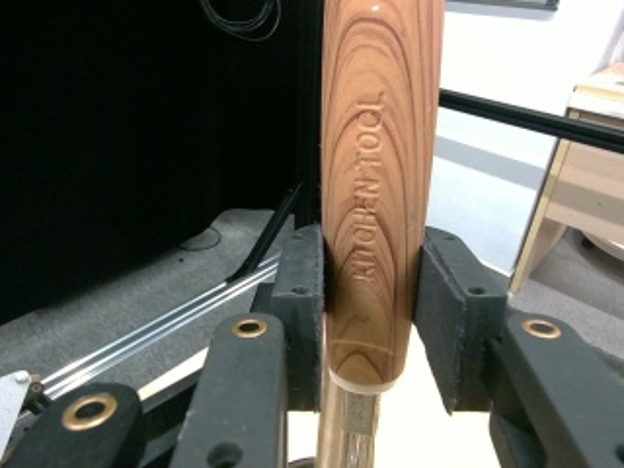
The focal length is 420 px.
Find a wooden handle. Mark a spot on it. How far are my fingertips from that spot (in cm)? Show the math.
Where the fingertips would meet: pixel (365, 266), depth ~ 11.2 cm
Wooden handle: pixel (375, 195), depth ~ 9.1 cm
Forward = object depth - fingertip depth = 9.1 - 11.2 = -2.1 cm
Right of the fingertips ~ 0.0 cm
Down from the fingertips ~ -1.7 cm
Total distance = sqrt(forward**2 + right**2 + down**2) = sqrt((-2.1)**2 + 0.0**2 + (-1.7)**2) = 2.7 cm
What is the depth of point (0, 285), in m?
1.12
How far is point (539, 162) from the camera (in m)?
1.27
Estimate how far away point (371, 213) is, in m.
0.09
